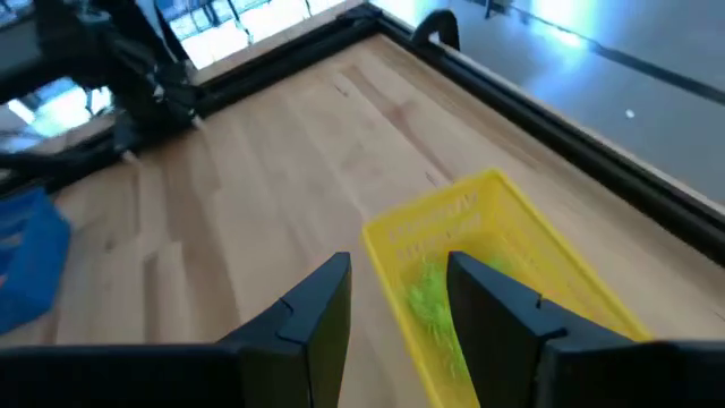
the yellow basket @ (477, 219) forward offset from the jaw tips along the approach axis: 17.6 centimetres
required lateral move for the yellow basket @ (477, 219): right
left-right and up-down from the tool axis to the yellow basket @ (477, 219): right by 7.4 centimetres, then down by 5.9 centimetres
